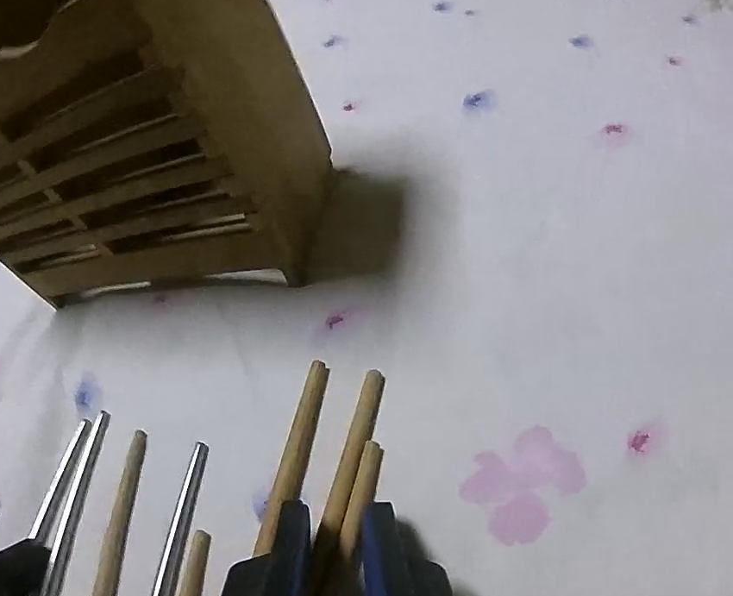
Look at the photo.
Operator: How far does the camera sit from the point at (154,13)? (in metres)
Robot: Roughly 0.109 m from the viewpoint.
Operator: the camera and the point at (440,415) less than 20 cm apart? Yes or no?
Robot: Yes.
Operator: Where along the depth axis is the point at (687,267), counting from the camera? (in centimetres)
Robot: It's 13.7 cm away.
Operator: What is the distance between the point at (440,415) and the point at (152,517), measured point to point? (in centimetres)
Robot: Around 9.0 cm, point to point.
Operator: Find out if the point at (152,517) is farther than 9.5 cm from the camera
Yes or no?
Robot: Yes.
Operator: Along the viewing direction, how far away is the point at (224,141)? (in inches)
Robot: Roughly 5.5 in.
